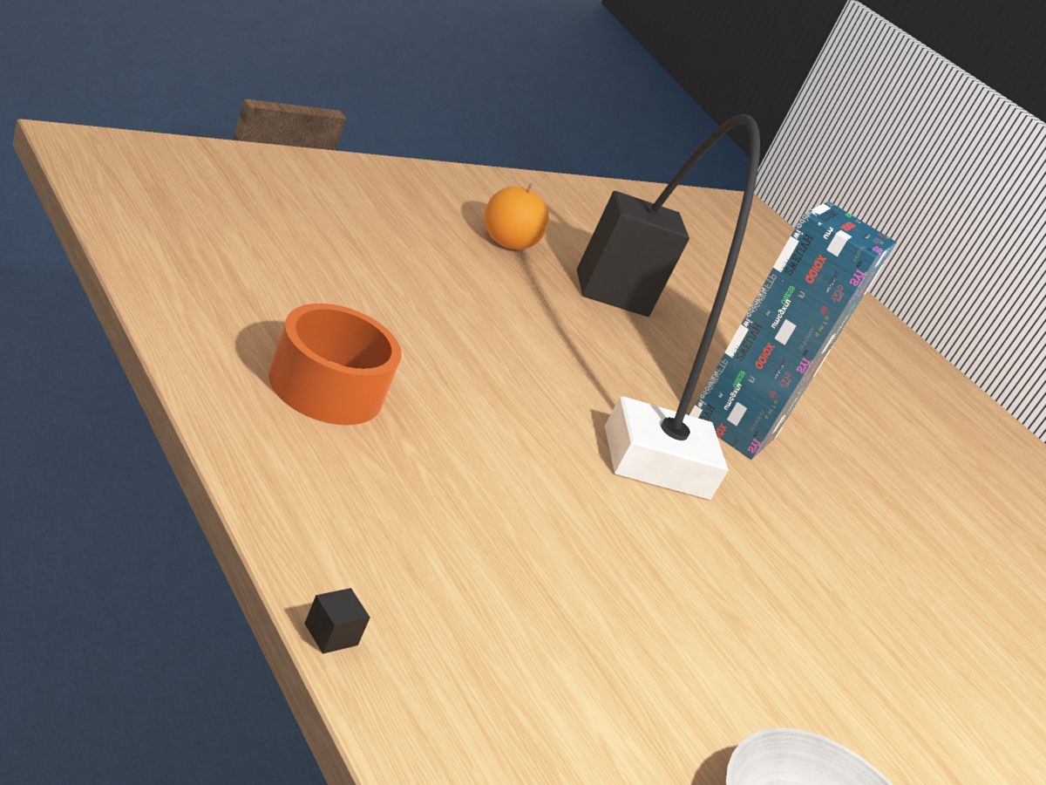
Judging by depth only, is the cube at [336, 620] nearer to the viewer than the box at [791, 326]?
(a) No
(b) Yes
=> (b) Yes
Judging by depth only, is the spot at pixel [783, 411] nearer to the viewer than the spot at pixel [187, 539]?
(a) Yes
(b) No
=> (a) Yes
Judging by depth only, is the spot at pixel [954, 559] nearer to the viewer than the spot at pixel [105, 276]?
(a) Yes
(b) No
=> (b) No
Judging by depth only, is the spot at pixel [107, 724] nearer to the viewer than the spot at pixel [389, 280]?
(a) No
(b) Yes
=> (a) No
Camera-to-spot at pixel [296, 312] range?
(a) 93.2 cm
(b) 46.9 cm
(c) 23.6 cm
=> (a) 93.2 cm
